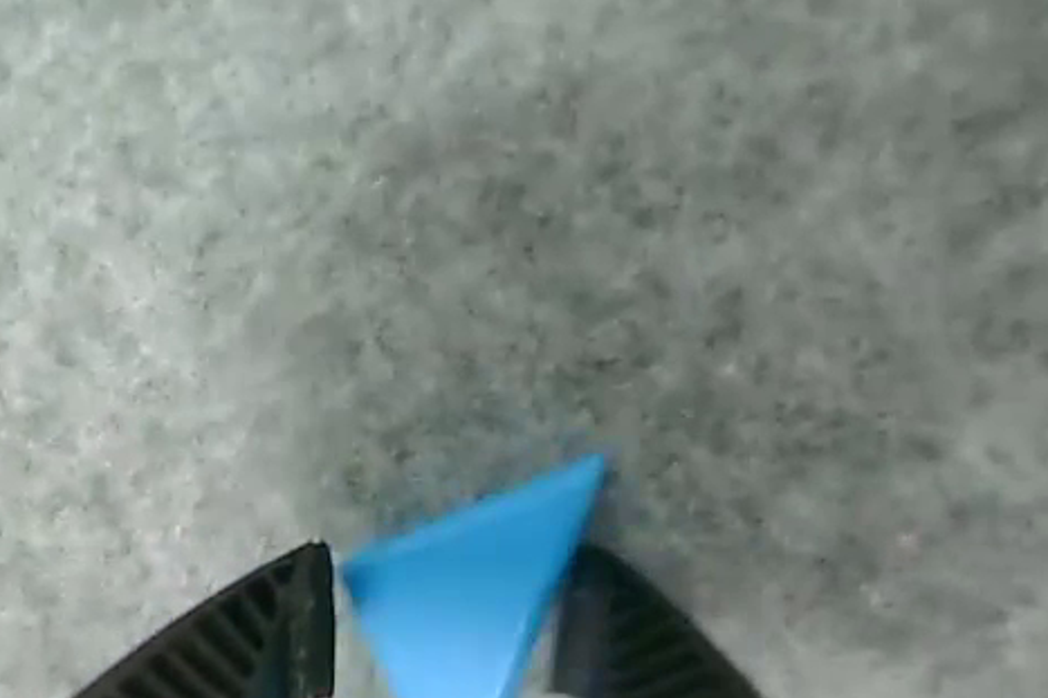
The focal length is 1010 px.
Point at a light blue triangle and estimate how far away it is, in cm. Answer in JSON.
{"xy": [461, 631], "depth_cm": 11.4}
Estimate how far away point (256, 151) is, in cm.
12.3
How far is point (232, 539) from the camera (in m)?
0.133
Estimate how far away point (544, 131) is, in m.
0.114
